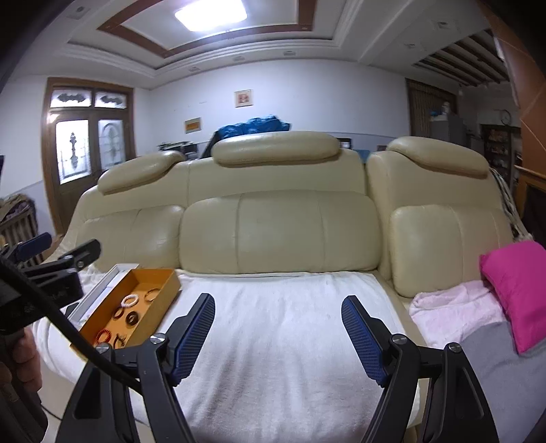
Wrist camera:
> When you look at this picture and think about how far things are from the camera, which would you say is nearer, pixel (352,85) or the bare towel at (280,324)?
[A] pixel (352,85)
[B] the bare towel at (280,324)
[B]
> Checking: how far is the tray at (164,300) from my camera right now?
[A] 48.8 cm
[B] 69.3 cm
[A]
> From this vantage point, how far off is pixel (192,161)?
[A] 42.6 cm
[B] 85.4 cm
[B]
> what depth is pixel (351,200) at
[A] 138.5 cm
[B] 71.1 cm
[B]
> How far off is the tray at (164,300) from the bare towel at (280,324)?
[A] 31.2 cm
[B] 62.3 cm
[A]
